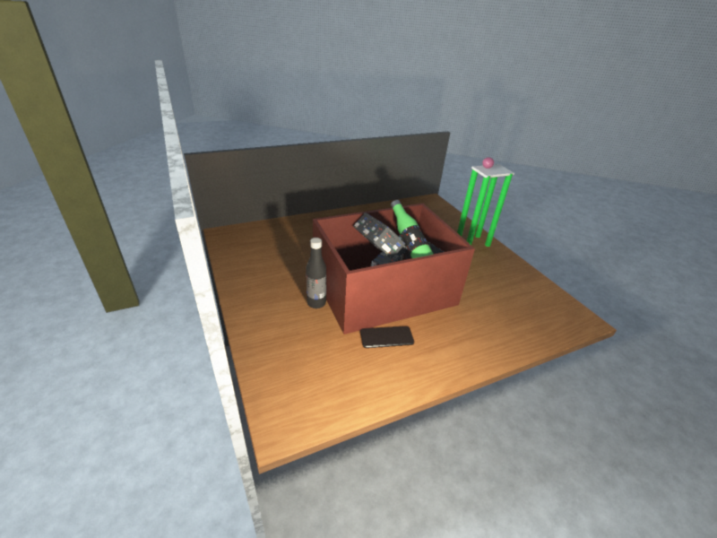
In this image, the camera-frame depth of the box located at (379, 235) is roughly 109.6 cm.
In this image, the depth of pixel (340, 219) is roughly 122.4 cm.
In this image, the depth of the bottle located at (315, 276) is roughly 111.5 cm.
